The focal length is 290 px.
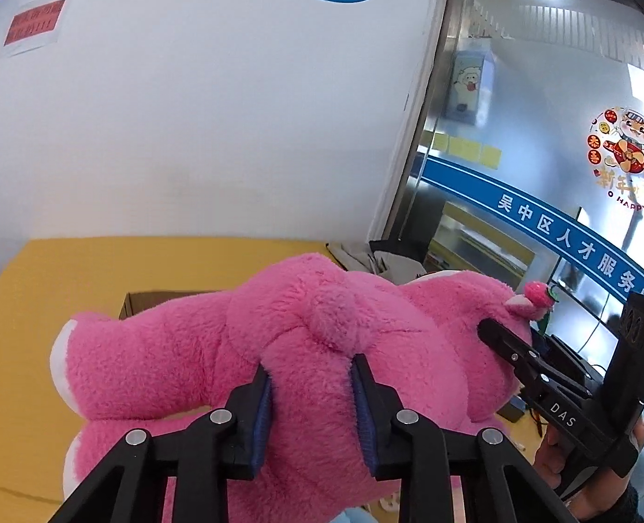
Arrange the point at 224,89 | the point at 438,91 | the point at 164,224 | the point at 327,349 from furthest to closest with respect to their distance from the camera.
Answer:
1. the point at 438,91
2. the point at 164,224
3. the point at 224,89
4. the point at 327,349

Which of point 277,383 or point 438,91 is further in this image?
point 438,91

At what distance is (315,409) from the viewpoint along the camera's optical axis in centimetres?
10.0

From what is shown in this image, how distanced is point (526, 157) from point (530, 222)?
209mm

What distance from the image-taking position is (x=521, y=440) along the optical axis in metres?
0.408

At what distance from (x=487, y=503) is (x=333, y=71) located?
1.035 meters

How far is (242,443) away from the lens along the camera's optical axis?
0.068 metres

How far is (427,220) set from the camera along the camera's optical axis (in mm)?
1100

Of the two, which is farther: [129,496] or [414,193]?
[414,193]

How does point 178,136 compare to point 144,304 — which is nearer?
point 144,304

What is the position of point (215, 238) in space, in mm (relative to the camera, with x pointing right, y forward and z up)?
(-351, 897, 81)

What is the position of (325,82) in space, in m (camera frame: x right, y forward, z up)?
(0.015, 0.819, 0.597)

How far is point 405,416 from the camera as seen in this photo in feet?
0.251

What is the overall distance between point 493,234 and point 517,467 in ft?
3.105

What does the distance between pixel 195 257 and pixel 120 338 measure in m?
0.688

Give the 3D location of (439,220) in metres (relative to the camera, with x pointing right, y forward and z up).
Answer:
(0.455, 1.039, 0.163)

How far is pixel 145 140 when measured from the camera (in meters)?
0.680

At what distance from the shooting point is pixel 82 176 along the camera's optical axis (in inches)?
24.59

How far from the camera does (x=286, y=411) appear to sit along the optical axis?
10.1 cm

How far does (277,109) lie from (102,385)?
0.892 metres

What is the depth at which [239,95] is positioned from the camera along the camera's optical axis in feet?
2.427

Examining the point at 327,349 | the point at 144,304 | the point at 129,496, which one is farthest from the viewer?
the point at 144,304

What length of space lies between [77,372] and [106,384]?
0.018 m
